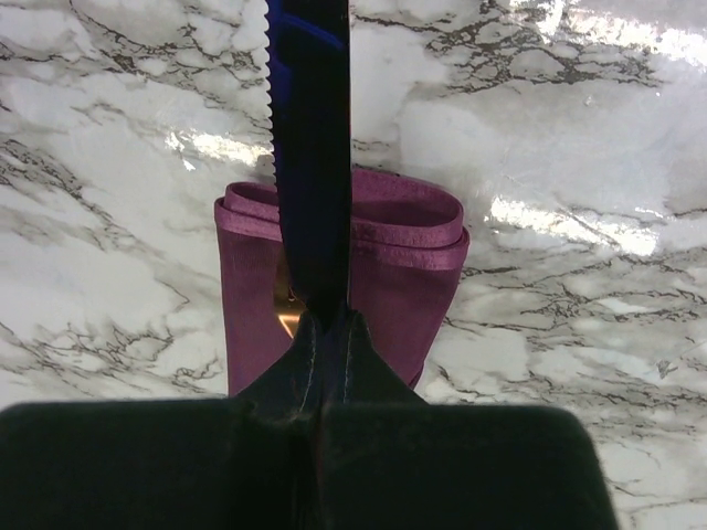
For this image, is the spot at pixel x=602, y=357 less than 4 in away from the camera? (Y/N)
N
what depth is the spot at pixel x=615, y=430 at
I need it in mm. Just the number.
205
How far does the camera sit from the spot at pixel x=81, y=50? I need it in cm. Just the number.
14.4
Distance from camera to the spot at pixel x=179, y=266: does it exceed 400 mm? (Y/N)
N
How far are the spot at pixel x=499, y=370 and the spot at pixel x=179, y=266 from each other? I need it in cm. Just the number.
14.8
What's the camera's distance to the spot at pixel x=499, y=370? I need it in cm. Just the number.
19.4
